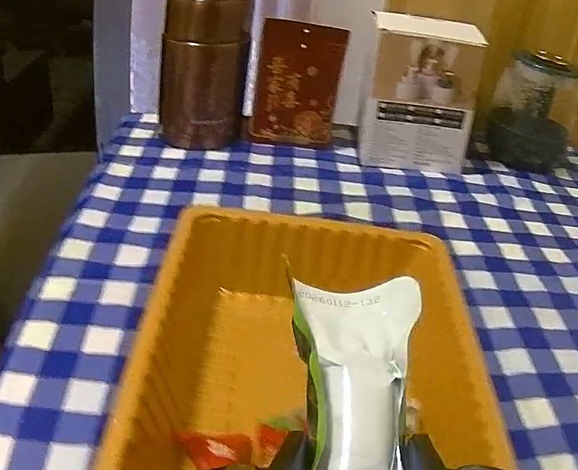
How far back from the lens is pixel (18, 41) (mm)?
776
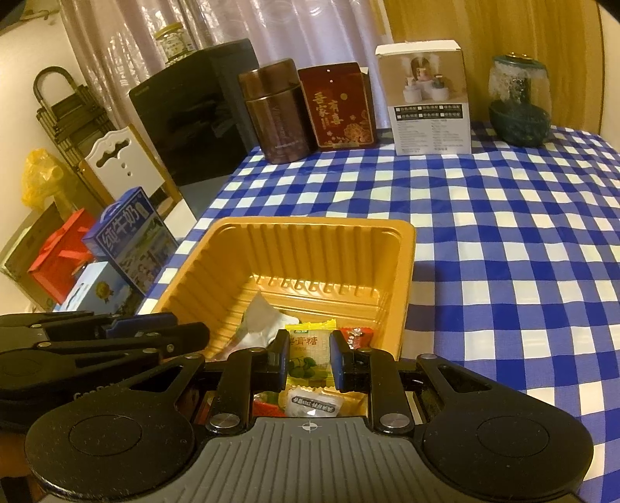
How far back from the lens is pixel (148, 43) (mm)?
1094
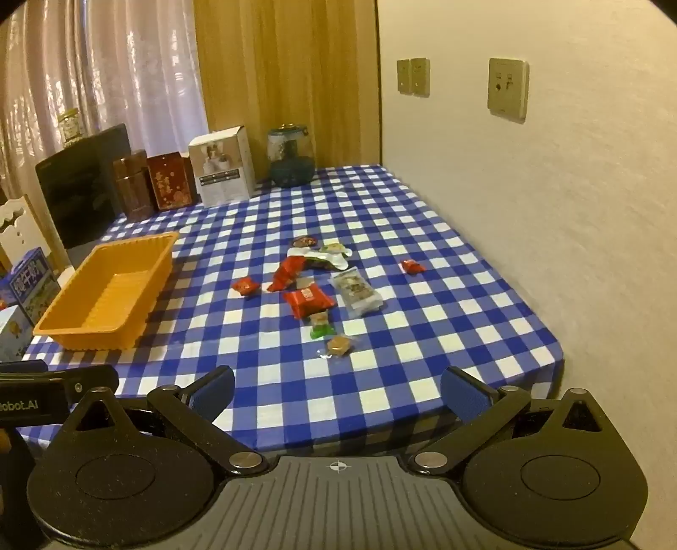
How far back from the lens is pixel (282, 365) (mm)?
364
